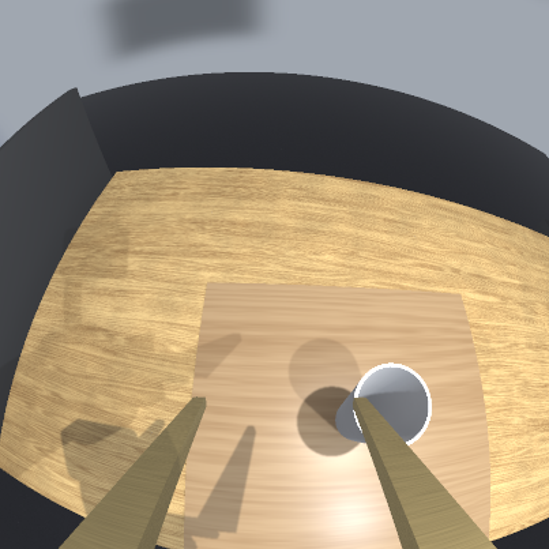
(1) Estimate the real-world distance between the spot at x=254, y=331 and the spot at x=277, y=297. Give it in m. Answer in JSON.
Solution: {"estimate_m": 0.054}
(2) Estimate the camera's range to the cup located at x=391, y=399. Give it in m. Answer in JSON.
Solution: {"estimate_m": 0.238}
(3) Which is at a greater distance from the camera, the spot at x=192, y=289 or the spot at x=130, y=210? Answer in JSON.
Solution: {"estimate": "spot at x=130, y=210"}
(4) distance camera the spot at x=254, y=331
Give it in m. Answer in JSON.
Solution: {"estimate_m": 0.331}
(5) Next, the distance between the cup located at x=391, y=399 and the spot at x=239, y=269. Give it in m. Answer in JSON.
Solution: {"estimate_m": 0.251}
